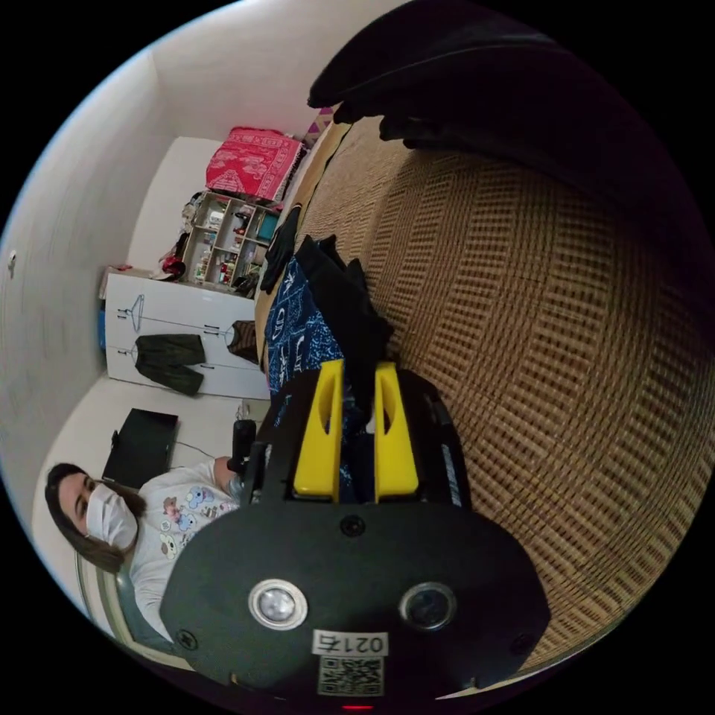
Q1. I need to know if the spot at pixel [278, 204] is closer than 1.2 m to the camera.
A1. No

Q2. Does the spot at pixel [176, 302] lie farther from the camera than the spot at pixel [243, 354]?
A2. No

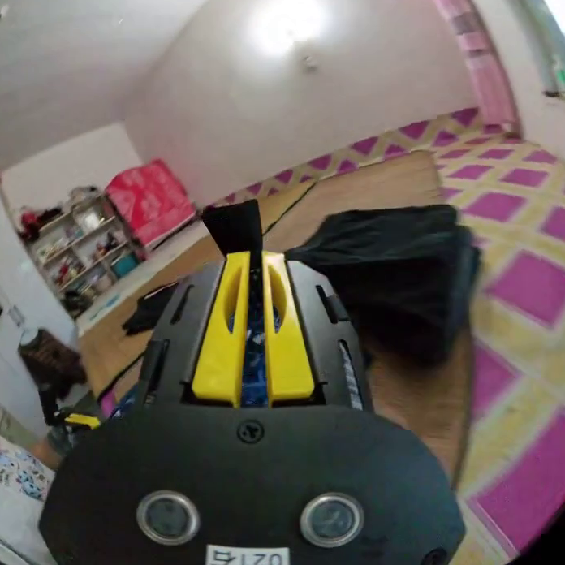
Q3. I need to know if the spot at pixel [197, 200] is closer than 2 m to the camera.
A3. No

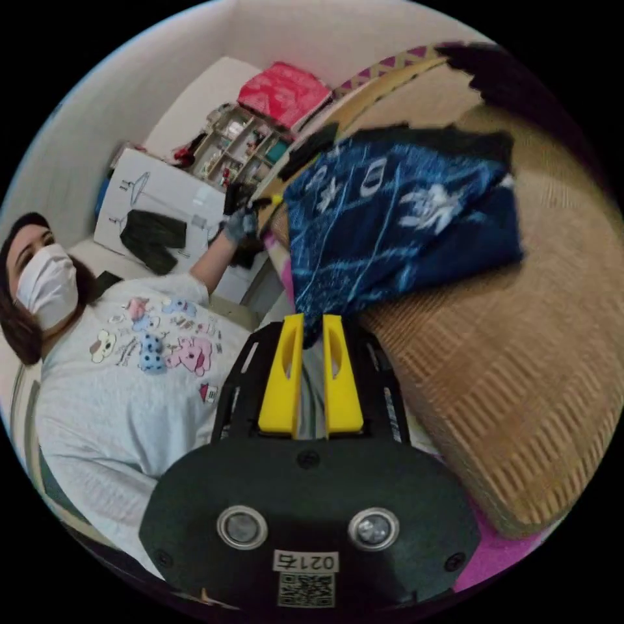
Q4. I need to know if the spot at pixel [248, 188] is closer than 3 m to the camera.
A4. Yes

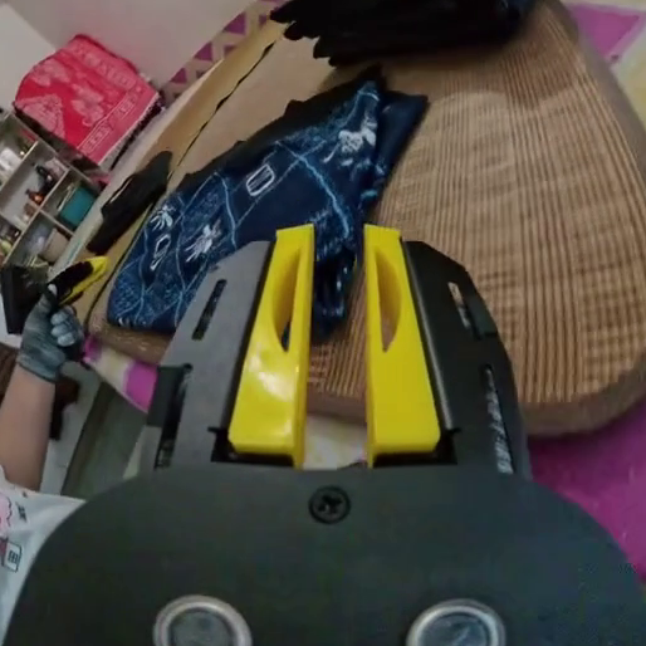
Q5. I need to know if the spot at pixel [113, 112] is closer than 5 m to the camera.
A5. Yes

